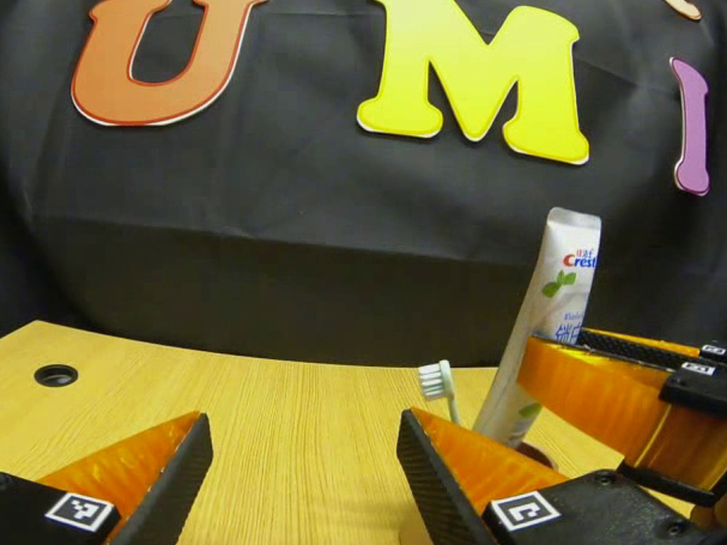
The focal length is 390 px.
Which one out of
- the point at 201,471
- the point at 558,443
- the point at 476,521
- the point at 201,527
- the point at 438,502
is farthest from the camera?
the point at 558,443

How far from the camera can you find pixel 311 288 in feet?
1.454

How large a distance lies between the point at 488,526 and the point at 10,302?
637 millimetres

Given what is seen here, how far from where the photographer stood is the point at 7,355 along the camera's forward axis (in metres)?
0.267

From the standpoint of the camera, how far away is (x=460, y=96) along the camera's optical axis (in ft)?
1.406

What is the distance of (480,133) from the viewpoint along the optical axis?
441mm

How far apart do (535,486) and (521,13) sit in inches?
24.72

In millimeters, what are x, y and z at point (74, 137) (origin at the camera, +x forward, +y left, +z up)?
(358, 364, 199)

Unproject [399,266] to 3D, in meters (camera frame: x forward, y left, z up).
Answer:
(0.451, -0.043, 0.008)

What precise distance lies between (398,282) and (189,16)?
494 millimetres

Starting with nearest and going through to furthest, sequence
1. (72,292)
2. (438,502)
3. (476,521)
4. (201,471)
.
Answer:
(476,521), (438,502), (201,471), (72,292)

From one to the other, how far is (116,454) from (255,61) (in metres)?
0.478

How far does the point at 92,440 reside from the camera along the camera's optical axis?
0.209m

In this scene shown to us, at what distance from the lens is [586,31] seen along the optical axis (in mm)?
421

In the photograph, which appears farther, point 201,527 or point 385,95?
point 385,95

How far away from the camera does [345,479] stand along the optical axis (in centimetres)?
24.4

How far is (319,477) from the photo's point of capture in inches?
9.51

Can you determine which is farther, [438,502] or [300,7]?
[300,7]

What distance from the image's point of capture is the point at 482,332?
49.2 centimetres

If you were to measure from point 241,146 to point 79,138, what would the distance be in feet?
0.734

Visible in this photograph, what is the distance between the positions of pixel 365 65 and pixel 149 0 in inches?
13.50

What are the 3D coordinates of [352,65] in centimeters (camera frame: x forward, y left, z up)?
(41.4, 0.5, 29.3)
